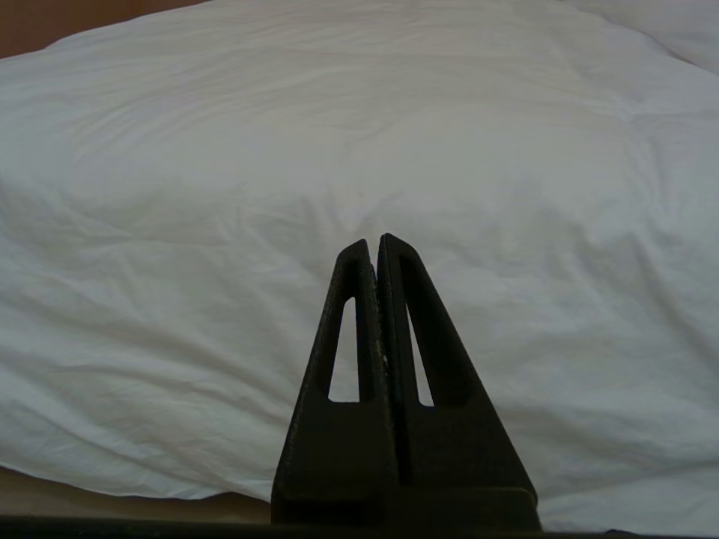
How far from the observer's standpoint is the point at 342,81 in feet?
2.27

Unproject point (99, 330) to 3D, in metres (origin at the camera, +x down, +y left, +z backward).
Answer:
(0.066, 0.280, -0.507)

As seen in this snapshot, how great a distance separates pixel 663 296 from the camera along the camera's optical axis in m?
0.45

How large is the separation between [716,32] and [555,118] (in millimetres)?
458

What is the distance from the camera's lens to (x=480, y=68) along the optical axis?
773 mm

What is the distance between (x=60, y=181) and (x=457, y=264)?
0.42 meters

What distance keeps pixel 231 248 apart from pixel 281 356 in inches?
4.76

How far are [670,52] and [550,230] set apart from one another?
600 mm

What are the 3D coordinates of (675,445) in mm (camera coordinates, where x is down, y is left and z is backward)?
(164, -293, -462)

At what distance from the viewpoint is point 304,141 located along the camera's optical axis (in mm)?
525

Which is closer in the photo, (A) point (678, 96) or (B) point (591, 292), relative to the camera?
(B) point (591, 292)

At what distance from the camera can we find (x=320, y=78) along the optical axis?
706mm

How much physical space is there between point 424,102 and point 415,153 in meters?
0.13

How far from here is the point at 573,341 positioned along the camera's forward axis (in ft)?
1.50

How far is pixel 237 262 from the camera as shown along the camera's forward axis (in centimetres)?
48.1

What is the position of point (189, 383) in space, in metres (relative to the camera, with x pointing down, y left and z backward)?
(0.123, 0.184, -0.513)

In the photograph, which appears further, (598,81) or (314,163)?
(598,81)

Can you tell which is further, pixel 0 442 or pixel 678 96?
pixel 678 96

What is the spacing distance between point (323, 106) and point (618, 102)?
0.38m

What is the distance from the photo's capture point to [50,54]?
78.6 centimetres

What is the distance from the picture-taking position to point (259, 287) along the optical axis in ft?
1.58

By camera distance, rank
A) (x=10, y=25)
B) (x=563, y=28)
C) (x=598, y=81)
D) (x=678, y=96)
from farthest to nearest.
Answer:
(x=10, y=25), (x=563, y=28), (x=598, y=81), (x=678, y=96)

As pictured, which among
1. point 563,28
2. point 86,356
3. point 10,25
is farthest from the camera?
point 10,25
